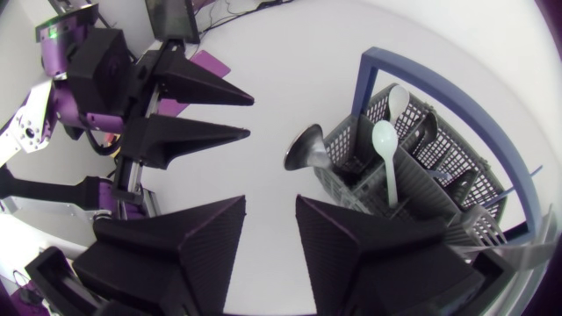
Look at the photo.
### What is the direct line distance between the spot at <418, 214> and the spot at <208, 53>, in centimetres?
~71.1 cm

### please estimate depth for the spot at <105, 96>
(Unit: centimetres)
~9.4 cm

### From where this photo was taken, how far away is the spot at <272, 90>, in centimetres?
~42.8 cm

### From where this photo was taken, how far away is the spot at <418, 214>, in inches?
~7.8 in

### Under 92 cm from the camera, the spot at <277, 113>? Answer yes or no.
yes

